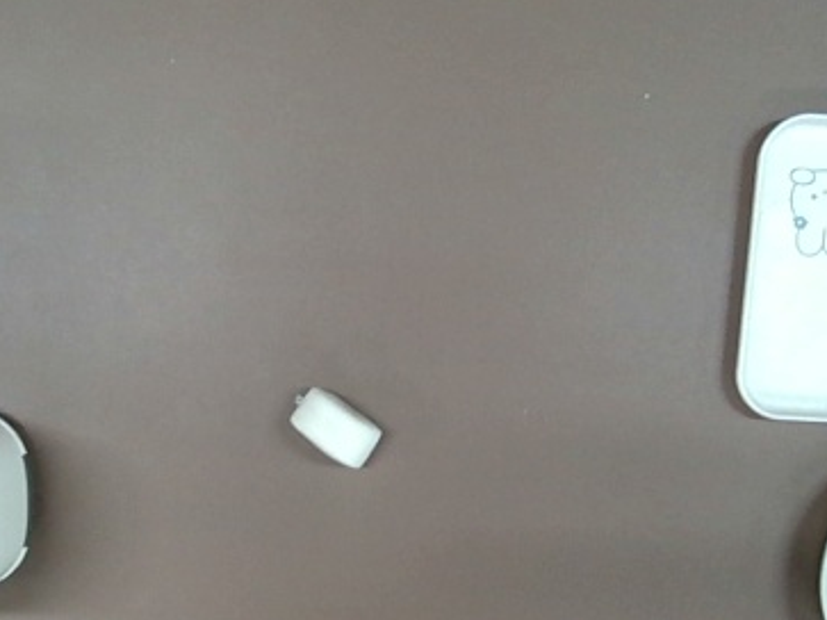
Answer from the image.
The bun measures four centimetres across.
Based on the photo, the length of the bun is estimated at seven centimetres.
The distance from the camera to the bun is sixty-four centimetres.
